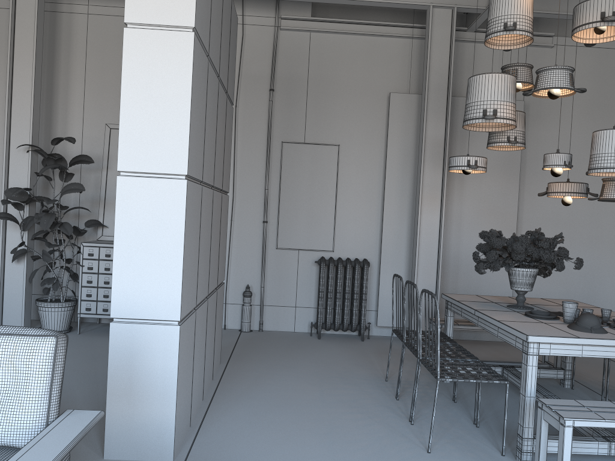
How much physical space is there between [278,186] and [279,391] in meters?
2.94

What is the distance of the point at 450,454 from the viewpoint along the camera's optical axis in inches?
130

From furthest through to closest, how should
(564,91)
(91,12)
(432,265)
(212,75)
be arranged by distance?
(91,12) → (432,265) → (564,91) → (212,75)

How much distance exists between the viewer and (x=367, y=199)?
21.8ft

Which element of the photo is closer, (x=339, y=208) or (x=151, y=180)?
(x=151, y=180)

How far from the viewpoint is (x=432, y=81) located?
6.01 meters

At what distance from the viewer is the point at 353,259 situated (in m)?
6.65

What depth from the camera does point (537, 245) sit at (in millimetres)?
3995

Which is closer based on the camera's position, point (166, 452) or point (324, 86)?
point (166, 452)

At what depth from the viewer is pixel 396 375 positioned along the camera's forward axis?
16.3 feet

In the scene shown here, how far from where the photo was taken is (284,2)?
258 inches

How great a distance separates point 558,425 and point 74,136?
5.99 m

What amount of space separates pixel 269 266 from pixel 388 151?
2.03m

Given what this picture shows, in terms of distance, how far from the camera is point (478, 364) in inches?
145

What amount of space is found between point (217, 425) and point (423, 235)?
133 inches

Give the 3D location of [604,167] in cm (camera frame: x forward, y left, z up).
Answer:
(356, -199, 42)

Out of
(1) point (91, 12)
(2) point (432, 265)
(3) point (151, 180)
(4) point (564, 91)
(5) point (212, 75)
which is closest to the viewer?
(3) point (151, 180)

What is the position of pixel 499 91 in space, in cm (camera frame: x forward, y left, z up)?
(409, -147, 107)

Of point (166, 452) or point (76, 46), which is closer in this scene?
point (166, 452)

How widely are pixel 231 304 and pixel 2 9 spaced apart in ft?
14.8

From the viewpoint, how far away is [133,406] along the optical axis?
2.99 m

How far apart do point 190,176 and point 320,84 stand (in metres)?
3.90

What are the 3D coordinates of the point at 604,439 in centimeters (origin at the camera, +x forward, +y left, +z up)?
(326, -182, -128)
